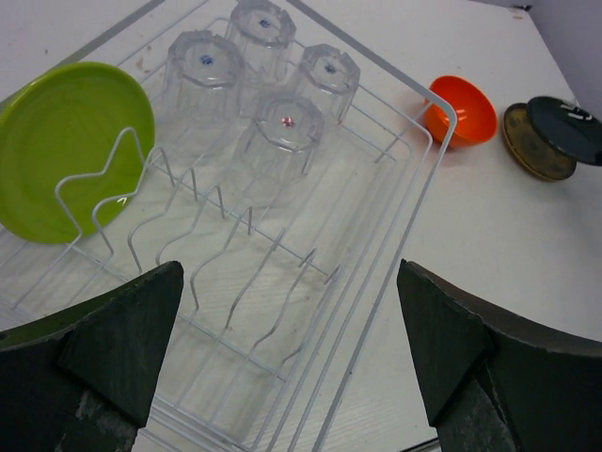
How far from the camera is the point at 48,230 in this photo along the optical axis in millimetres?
287

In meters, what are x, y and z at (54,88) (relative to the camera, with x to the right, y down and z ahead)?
(-0.170, -0.095, 0.244)

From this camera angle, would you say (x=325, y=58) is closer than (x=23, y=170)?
No

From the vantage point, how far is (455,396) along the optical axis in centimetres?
9.6

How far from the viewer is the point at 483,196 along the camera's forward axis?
0.528m

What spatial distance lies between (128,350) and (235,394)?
0.817ft

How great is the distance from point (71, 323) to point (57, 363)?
0.49 inches

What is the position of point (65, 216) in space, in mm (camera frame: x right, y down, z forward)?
(-199, -11, 298)

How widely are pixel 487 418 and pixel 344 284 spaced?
0.324 metres

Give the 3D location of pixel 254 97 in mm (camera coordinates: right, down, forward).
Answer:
(-62, -154, 430)

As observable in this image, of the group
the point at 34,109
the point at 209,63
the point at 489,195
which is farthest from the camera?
the point at 489,195

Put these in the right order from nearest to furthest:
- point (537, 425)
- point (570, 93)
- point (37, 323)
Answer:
point (537, 425) < point (37, 323) < point (570, 93)

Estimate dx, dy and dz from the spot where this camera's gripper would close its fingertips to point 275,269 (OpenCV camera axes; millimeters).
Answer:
(-25, 18, 236)

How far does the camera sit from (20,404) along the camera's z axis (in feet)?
0.216

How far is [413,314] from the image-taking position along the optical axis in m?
0.132

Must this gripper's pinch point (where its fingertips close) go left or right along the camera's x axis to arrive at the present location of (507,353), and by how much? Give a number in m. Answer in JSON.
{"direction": "right", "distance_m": 0.048}

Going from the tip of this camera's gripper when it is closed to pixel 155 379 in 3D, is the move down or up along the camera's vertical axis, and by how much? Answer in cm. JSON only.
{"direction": "down", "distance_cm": 2.8}

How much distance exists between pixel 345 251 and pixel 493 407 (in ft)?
1.122

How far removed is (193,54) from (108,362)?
0.967 ft

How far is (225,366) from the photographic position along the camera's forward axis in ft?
1.093

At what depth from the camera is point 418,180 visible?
19.59 inches

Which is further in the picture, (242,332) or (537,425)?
(242,332)

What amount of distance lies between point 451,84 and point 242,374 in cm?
47.5

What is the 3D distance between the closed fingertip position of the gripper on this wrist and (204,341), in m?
0.221

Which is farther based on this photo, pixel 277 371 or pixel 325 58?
pixel 325 58

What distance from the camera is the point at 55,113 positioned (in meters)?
0.255

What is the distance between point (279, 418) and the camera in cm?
33.2
